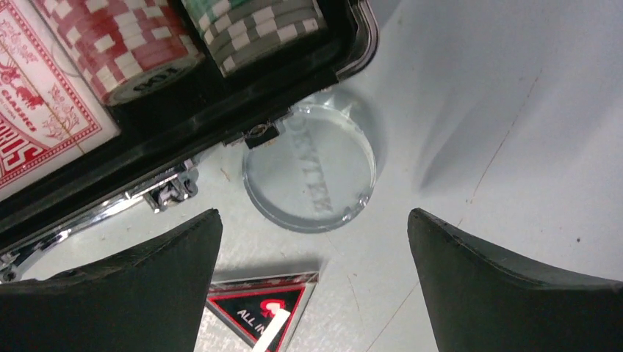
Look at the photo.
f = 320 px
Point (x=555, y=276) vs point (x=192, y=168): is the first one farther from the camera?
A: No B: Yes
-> A
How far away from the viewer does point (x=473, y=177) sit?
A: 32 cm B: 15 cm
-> B
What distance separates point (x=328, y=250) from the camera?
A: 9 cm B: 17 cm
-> B
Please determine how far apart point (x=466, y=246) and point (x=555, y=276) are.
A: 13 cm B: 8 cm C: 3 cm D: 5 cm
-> C
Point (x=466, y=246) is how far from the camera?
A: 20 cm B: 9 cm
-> B
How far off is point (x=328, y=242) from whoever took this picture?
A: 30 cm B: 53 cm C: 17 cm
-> C
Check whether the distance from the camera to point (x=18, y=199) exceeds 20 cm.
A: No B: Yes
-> A
